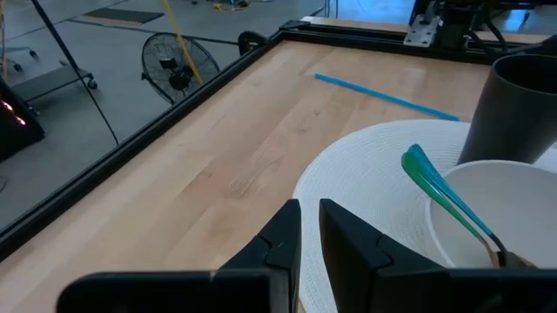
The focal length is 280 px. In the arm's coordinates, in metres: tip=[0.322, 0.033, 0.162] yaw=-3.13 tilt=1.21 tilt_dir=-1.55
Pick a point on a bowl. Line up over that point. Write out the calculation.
Bowl: at (507, 189)
Where the gripper would land: below the picture
Error right in the picture ≈ 0.188 m
Error up in the picture ≈ 0.101 m
Picture right, in the arm's axes = (cos(yaw), sin(yaw)) = (cos(-3.13), sin(-3.13)) = (-1.000, -0.012)
Picture up, in the arm's axes = (-sin(yaw), cos(yaw)) = (0.012, -1.000)
Move = error right × picture right + error up × picture up = 0.188 × (-1.000, -0.012) + 0.101 × (0.012, -1.000) = (-0.187, -0.103) m
Goal = tip + move = (0.322, 0.033) + (-0.187, -0.103) = (0.135, -0.070) m
Distance to move = √((-0.187)² + (-0.103)²) = 0.213 m
Lined up before moving (within 0.02 m)? 0.213 ≥ 0.02, so no
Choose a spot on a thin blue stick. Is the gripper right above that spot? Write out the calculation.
Thin blue stick: at (444, 116)
Where the gripper would land: below the picture
Error right in the picture ≈ 0.228 m
Error up in the picture ≈ 0.289 m
Picture right, in the arm's axes = (cos(yaw), sin(yaw)) = (cos(-3.13), sin(-3.13)) = (-1.000, -0.012)
Picture up, in the arm's axes = (-sin(yaw), cos(yaw)) = (0.012, -1.000)
Move = error right × picture right + error up × picture up = 0.228 × (-1.000, -0.012) + 0.289 × (0.012, -1.000) = (-0.225, -0.292) m
Goal = tip + move = (0.322, 0.033) + (-0.225, -0.292) = (0.097, -0.259) m
Distance to move = √((-0.225)² + (-0.292)²) = 0.369 m
Lined up (within 0.02 m)? 0.369 ≥ 0.02, so no
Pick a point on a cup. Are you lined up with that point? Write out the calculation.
Cup: at (513, 127)
Where the gripper would land: below the picture
Error right in the picture ≈ 0.193 m
Error up in the picture ≈ 0.135 m
Picture right, in the arm's axes = (cos(yaw), sin(yaw)) = (cos(-3.13), sin(-3.13)) = (-1.000, -0.012)
Picture up, in the arm's axes = (-sin(yaw), cos(yaw)) = (0.012, -1.000)
Move = error right × picture right + error up × picture up = 0.193 × (-1.000, -0.012) + 0.135 × (0.012, -1.000) = (-0.191, -0.137) m
Goal = tip + move = (0.322, 0.033) + (-0.191, -0.137) = (0.131, -0.104) m
Distance to move = √((-0.191)² + (-0.137)²) = 0.235 m
Lined up (within 0.02 m)? 0.235 ≥ 0.02, so no
